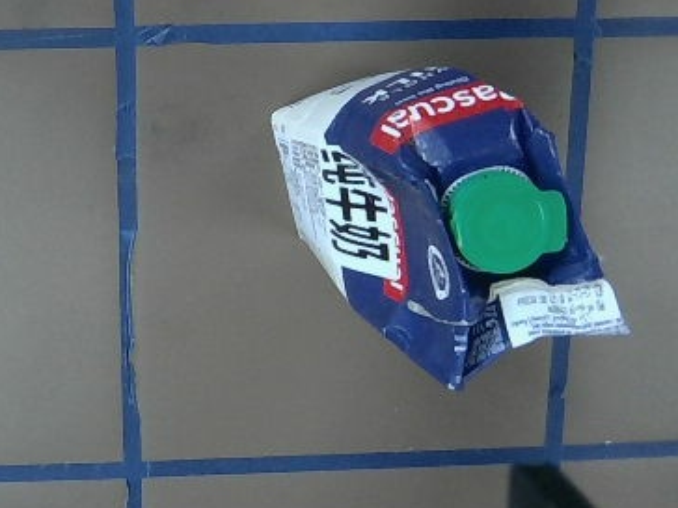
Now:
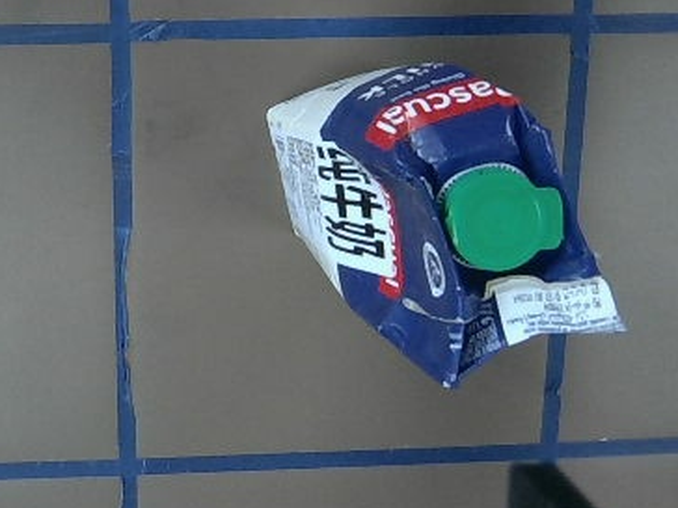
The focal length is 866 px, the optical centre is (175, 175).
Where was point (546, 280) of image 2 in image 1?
[550, 282]
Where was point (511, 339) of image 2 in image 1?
[515, 341]
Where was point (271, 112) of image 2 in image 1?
[275, 115]
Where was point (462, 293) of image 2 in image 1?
[467, 295]
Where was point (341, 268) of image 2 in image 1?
[346, 271]
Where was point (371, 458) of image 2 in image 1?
[375, 461]
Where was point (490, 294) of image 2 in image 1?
[495, 297]
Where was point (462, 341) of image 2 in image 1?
[467, 343]
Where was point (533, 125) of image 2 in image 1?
[537, 129]
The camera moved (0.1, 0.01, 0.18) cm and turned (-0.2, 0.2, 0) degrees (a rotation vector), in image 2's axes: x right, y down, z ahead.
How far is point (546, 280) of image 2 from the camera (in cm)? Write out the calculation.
Same point in image 1: (550, 282)
Lens distortion: small
Corrected for the turn = (550, 282) rotated by (0.2, -0.2, 0) degrees = (546, 279)
Disparity in y = 279 - 280 = -1 px, too small to triangulate
Depth ≈ 26.7 cm
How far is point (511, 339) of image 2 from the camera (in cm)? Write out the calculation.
Same point in image 1: (515, 341)
Lens distortion: small
Corrected for the turn = (515, 341) rotated by (0.2, -0.2, 0) degrees = (511, 338)
Disparity in y = 338 - 339 = -1 px, too small to triangulate
Depth ≈ 25.9 cm
